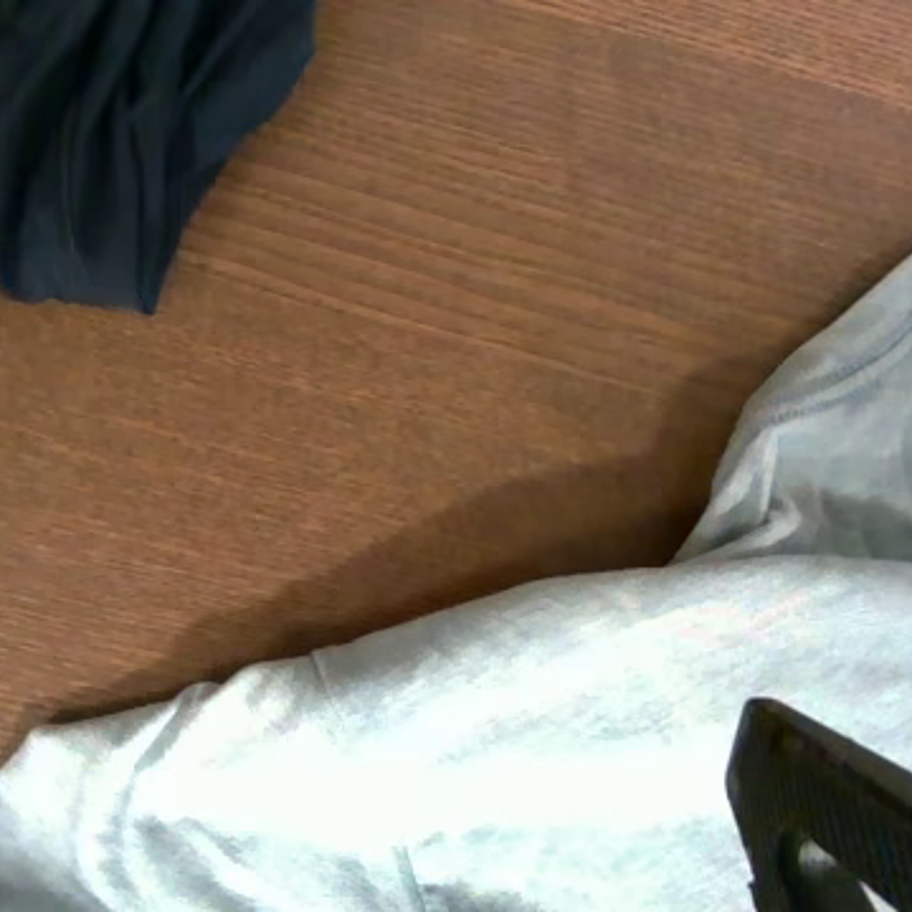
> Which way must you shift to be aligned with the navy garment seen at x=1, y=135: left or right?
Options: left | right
left
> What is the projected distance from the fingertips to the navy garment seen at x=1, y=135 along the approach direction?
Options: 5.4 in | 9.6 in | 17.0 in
5.4 in
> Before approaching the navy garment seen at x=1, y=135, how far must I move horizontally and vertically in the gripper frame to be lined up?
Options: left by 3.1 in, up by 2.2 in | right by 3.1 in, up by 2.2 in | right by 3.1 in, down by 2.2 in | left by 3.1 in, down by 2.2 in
left by 3.1 in, up by 2.2 in
